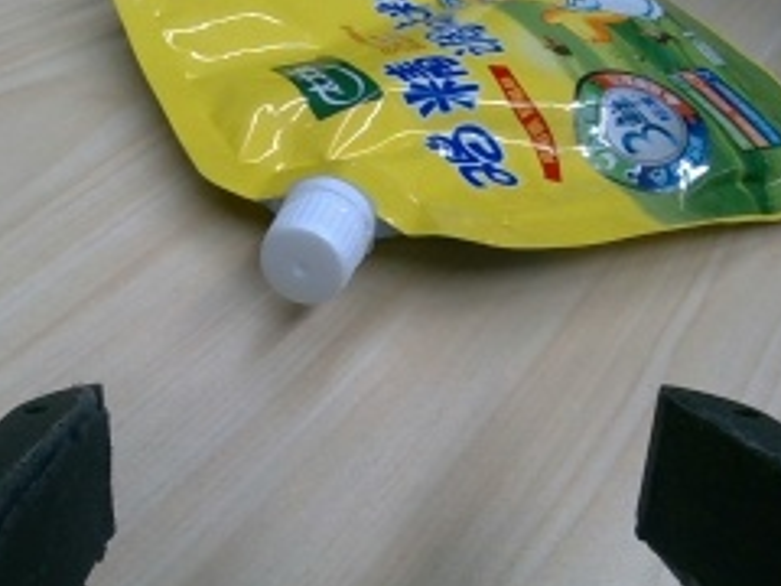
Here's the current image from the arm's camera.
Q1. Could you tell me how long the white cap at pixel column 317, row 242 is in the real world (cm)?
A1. 2.8

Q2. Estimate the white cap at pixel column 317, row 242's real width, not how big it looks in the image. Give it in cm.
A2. 1.8

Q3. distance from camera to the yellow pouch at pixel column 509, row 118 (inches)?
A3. 7.3

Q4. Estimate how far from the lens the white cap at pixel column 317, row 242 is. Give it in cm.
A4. 14.1

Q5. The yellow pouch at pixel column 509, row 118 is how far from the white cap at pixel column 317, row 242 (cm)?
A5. 8.0

